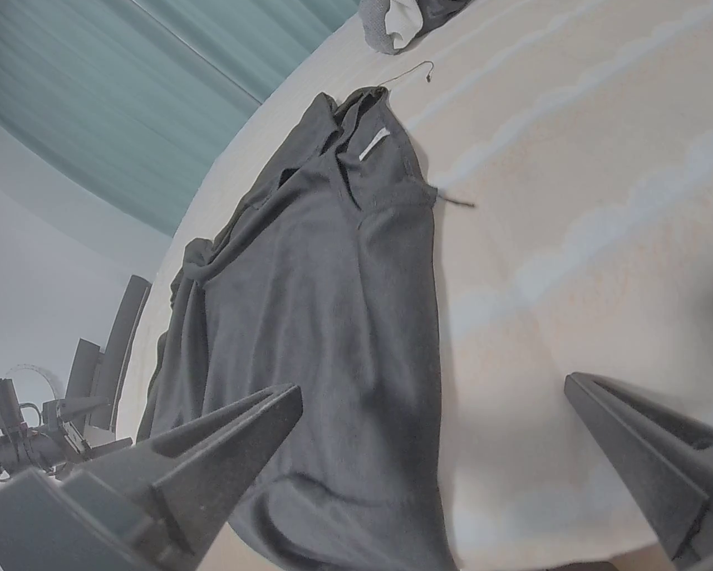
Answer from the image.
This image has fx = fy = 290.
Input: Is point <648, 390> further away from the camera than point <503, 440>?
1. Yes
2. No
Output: 2
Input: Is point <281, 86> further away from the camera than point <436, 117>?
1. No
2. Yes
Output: 2
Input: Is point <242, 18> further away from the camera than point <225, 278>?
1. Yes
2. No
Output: 1
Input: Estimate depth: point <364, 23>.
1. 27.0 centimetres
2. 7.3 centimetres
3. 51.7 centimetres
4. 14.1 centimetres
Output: 1
